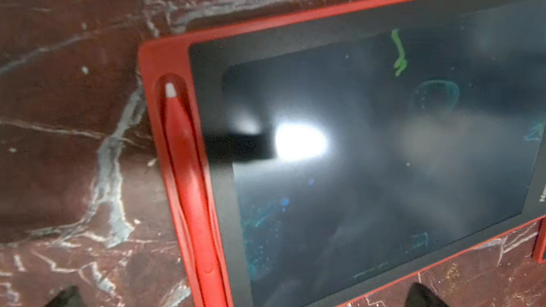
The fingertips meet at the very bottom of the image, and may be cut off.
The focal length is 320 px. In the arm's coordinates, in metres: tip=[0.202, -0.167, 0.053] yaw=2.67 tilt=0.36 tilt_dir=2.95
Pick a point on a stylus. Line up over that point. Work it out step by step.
Stylus: at (178, 126)
Spot straight below the gripper: (212, 220)
Error right in the picture ≈ -0.010 m
Error up in the picture ≈ 0.039 m
Picture right, in the arm's axes = (cos(yaw), sin(yaw)) = (cos(2.67), sin(2.67)) = (-0.891, 0.454)
Picture up, in the arm's axes = (-sin(yaw), cos(yaw)) = (-0.454, -0.891)
Move = error right × picture right + error up × picture up = -0.010 × (-0.891, 0.454) + 0.039 × (-0.454, -0.891) = (-0.009, -0.039) m
Target = tip + move = (0.202, -0.167) + (-0.009, -0.039) = (0.193, -0.206) m
Length of the move = √((-0.009)² + (-0.039)²) = 0.040 m
Already lined up (within 0.02 m)? 0.040 ≥ 0.02, so no
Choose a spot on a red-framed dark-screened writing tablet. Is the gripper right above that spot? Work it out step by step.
Red-framed dark-screened writing tablet: at (365, 133)
Spot straight below the gripper: (212, 220)
Error right in the picture ≈ 0.066 m
Error up in the picture ≈ 0.026 m
Picture right, in the arm's axes = (cos(yaw), sin(yaw)) = (cos(2.67), sin(2.67)) = (-0.891, 0.454)
Picture up, in the arm's axes = (-sin(yaw), cos(yaw)) = (-0.454, -0.891)
Move = error right × picture right + error up × picture up = 0.066 × (-0.891, 0.454) + 0.026 × (-0.454, -0.891) = (-0.071, 0.007) m
Target = tip + move = (0.202, -0.167) + (-0.071, 0.007) = (0.131, -0.160) m
Length of the move = √((-0.071)² + 0.007²) = 0.071 m
Lined up (within 0.02 m)? 0.071 ≥ 0.02, so no
